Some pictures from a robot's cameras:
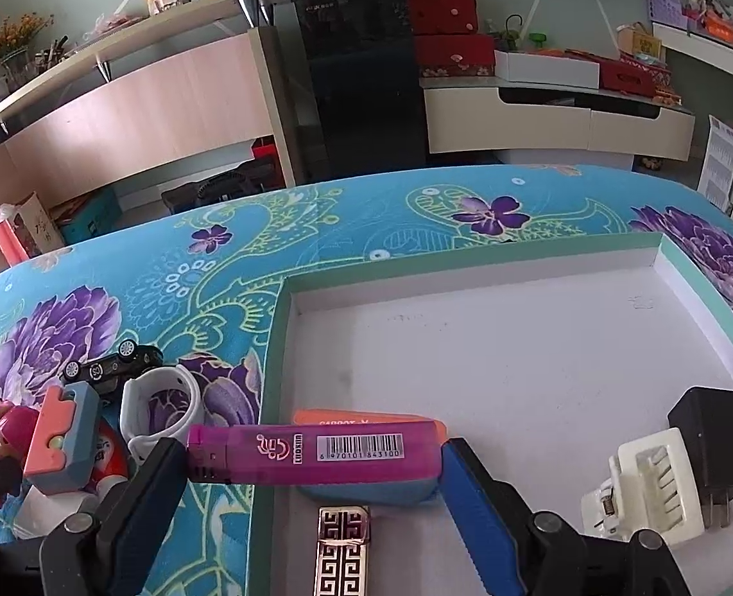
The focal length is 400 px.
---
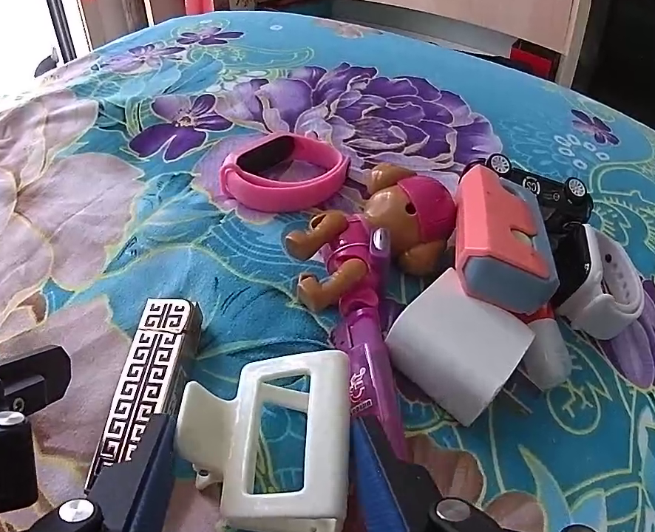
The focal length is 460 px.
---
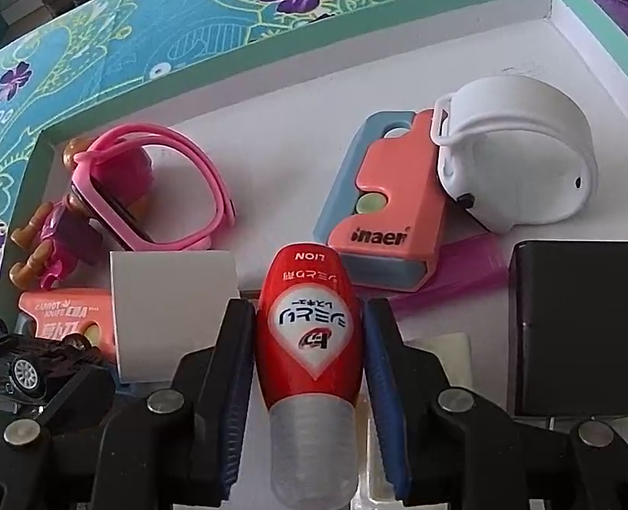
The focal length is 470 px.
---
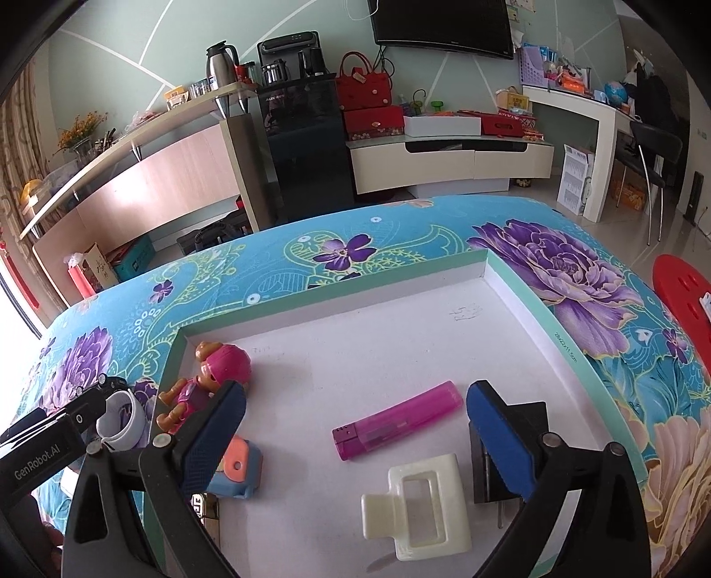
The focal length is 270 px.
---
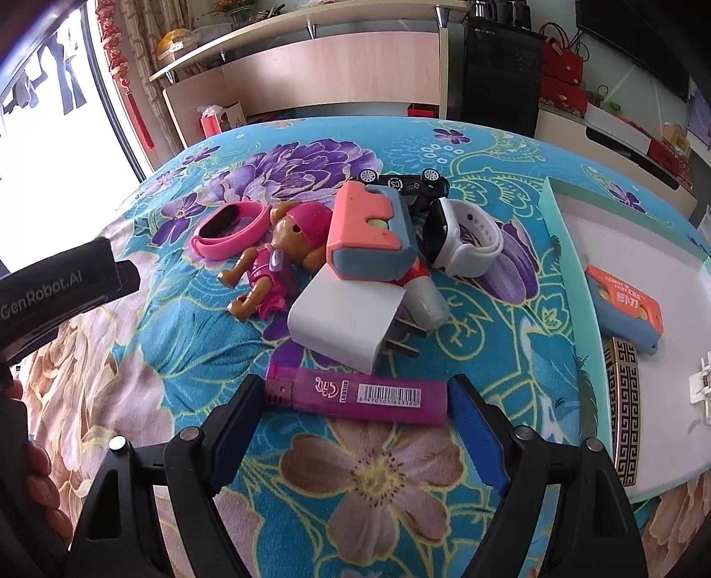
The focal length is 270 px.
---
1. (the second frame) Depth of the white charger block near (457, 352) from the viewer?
0.140 m
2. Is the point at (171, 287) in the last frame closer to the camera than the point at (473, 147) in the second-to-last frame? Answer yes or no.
Yes
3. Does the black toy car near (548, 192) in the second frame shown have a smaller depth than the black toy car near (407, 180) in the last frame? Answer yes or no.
No
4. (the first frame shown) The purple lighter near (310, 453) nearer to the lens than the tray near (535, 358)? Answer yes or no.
Yes
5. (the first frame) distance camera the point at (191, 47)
1.191 m
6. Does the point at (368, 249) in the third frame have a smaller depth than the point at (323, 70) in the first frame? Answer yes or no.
Yes
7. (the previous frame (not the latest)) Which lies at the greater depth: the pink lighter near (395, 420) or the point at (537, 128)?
The point at (537, 128)
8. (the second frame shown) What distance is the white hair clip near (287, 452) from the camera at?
0.136 m
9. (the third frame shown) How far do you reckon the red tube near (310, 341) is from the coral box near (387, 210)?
0.055 m
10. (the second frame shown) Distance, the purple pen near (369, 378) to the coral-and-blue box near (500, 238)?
0.067 m
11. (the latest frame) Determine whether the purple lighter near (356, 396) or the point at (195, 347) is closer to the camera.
The purple lighter near (356, 396)
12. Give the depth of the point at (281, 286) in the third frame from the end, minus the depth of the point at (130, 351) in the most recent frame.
-0.023 m
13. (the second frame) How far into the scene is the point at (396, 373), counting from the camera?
0.160 m
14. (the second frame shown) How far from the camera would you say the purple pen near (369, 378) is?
0.142 m
